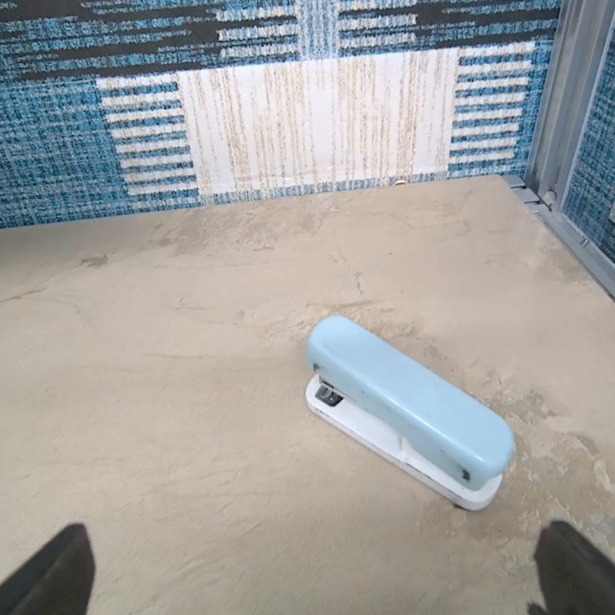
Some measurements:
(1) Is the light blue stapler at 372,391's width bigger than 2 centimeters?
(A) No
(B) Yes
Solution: B
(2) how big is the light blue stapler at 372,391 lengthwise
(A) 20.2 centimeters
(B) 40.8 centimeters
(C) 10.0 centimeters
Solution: C
